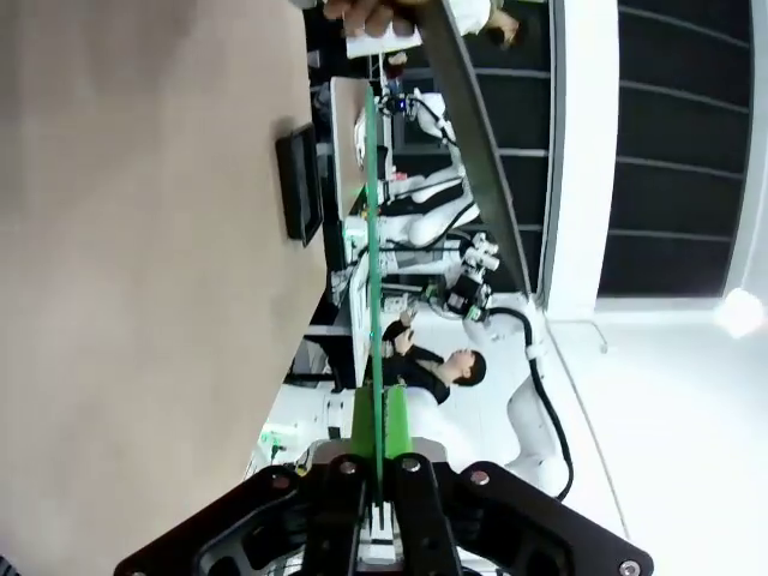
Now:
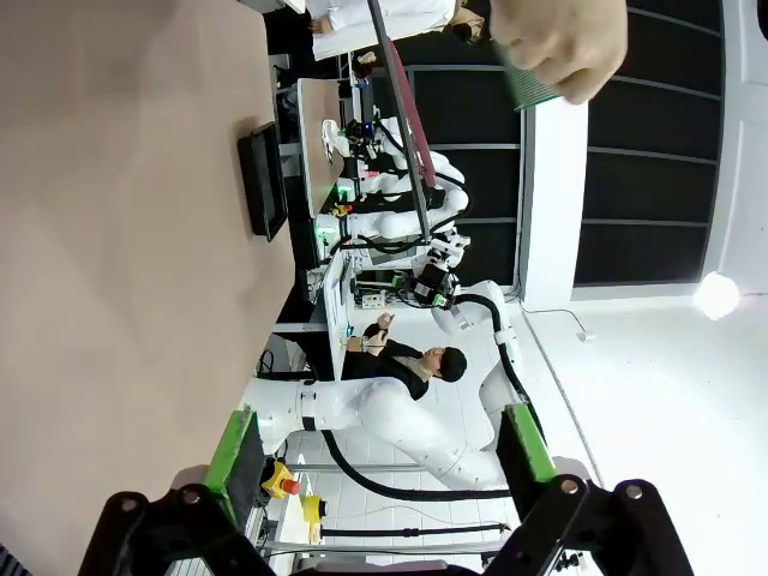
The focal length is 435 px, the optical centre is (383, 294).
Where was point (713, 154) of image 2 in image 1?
[740, 167]
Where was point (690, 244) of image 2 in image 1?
[714, 258]
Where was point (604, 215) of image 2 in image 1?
[630, 226]
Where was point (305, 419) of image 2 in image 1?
[331, 429]
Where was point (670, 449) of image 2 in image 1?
[686, 466]
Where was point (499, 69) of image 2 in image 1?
[530, 74]
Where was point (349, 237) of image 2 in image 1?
[378, 240]
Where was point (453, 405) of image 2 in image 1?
[471, 409]
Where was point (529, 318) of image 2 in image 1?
[551, 328]
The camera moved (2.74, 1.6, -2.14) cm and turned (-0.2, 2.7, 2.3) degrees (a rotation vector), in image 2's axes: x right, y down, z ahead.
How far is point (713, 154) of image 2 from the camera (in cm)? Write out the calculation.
Match in image 1: (740, 167)
Lens distortion: too large to triangulate
Depth by eye ≈ 422.0 cm
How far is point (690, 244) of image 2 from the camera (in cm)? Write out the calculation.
Match in image 1: (714, 258)
Lens distortion: too large to triangulate
Depth by eye ≈ 483.3 cm
